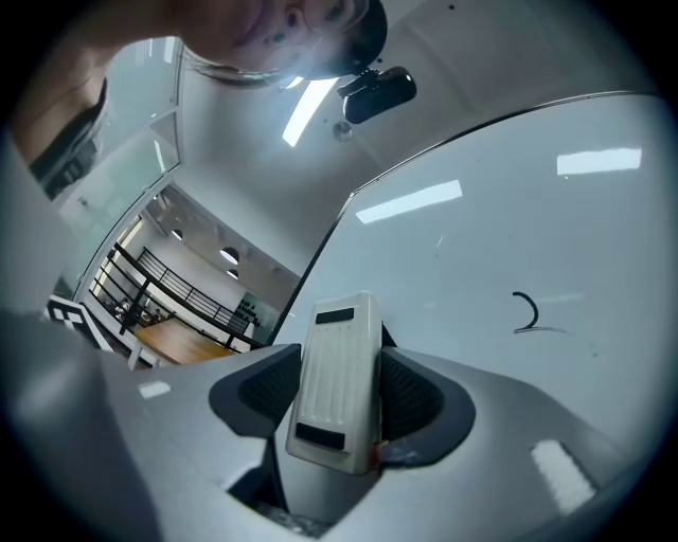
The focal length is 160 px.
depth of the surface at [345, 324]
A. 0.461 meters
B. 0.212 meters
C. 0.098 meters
C
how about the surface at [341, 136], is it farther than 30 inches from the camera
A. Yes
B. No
A
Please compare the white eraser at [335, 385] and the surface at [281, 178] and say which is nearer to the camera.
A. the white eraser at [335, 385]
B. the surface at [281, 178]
A
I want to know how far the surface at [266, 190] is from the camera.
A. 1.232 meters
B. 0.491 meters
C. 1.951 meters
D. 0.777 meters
C
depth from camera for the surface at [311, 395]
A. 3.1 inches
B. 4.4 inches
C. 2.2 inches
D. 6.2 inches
A
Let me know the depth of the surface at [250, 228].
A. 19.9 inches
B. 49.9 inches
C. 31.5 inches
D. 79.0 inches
D
